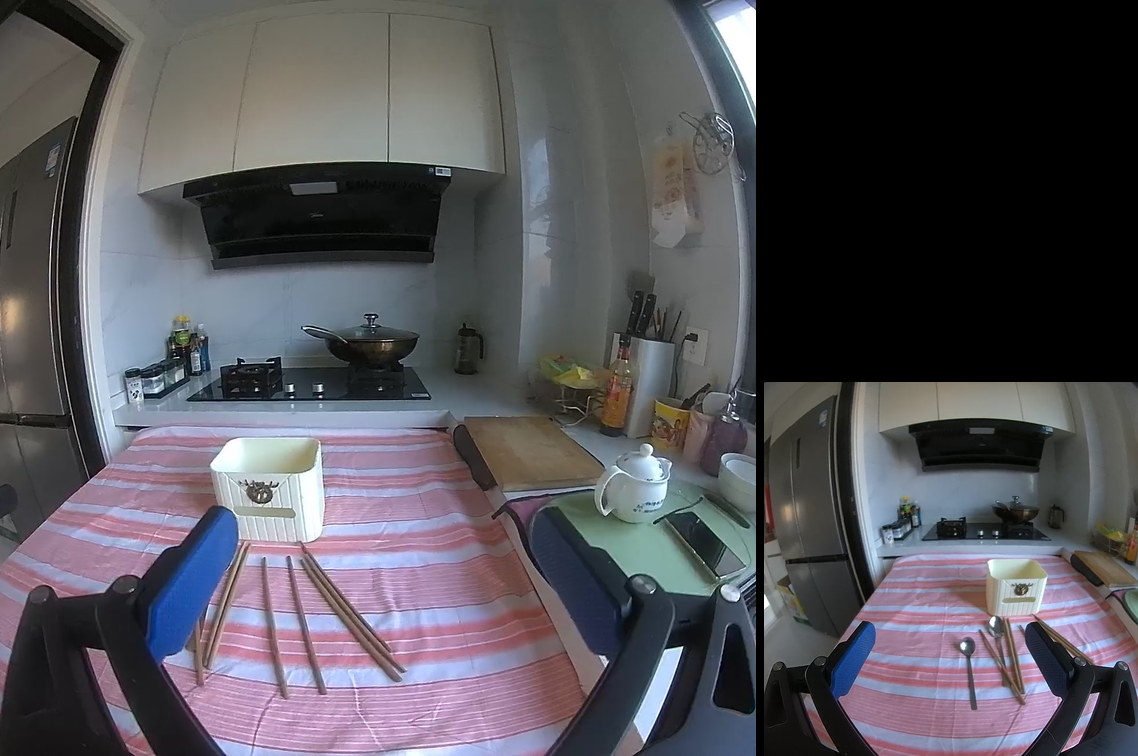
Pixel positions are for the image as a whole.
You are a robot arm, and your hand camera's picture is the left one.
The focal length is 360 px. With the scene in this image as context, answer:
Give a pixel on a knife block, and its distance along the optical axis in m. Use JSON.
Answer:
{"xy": [649, 372], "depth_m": 0.671}

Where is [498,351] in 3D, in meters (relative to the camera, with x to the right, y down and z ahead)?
(0.405, -0.093, 1.164)

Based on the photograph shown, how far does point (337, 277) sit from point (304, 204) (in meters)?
0.347

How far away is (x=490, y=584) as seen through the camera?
1.302 ft

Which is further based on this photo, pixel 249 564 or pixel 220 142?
pixel 220 142

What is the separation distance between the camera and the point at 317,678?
26.6cm

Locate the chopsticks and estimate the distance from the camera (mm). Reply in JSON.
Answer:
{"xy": [302, 616], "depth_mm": 352}

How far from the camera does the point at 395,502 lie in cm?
60.6

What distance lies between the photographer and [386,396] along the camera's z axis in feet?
3.450

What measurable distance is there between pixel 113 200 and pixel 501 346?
136.7 centimetres

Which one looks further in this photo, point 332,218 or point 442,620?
point 332,218

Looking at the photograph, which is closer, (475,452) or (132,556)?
(132,556)

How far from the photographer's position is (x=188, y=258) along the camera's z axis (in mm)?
1337

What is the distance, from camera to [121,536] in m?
0.447

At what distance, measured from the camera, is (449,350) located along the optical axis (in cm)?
147.5

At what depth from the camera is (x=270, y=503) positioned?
473 millimetres

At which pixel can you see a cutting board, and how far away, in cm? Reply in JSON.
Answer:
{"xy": [529, 451], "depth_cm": 62.7}

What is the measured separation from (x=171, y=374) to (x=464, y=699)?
1267mm

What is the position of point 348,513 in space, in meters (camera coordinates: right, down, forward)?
(-0.051, 0.229, 0.571)

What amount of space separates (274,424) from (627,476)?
31.42 inches

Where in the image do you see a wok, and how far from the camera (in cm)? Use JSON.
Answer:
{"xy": [369, 343], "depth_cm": 107.3}
